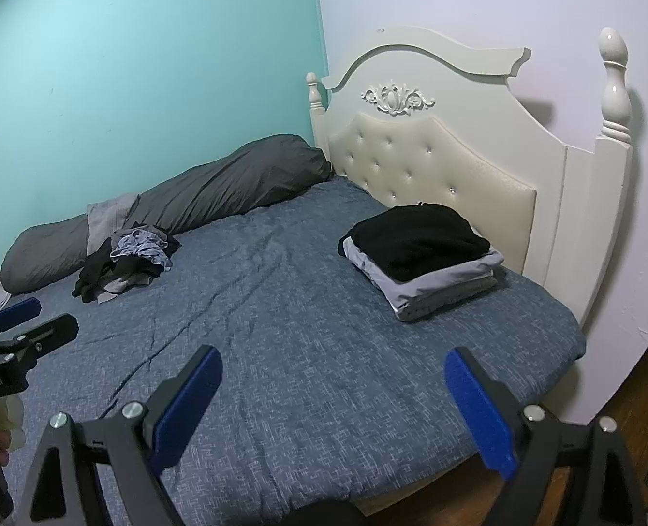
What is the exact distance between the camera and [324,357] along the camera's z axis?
1.718 ft

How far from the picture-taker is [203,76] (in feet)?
3.746

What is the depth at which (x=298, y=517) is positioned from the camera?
0.274m

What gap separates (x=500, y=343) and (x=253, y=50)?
1541 millimetres

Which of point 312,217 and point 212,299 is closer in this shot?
point 212,299

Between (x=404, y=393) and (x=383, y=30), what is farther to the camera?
(x=383, y=30)

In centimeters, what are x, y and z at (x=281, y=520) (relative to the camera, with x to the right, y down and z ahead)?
(-6.2, 34.6, 28.4)

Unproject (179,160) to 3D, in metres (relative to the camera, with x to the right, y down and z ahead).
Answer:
(-0.717, -0.508, 1.281)

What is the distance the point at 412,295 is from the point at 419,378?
0.474 ft

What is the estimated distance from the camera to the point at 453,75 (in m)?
0.558

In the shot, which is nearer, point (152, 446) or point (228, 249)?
point (152, 446)

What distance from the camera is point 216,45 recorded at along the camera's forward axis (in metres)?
1.085

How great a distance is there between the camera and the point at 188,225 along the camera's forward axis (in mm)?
1167

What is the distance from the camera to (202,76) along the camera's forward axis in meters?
1.138

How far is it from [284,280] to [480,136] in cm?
61.2

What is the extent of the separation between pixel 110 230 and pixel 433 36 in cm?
133.5

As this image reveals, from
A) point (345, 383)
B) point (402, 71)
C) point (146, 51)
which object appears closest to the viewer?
point (345, 383)

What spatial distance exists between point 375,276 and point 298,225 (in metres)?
0.544

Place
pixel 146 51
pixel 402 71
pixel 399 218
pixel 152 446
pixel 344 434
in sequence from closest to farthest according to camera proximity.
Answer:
pixel 152 446
pixel 344 434
pixel 399 218
pixel 402 71
pixel 146 51

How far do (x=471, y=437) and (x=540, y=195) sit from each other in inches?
18.85

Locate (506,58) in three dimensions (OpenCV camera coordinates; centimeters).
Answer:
(35.3, -40.7, 39.7)

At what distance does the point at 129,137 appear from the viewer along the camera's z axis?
3.698 ft

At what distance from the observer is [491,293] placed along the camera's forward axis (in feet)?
1.766
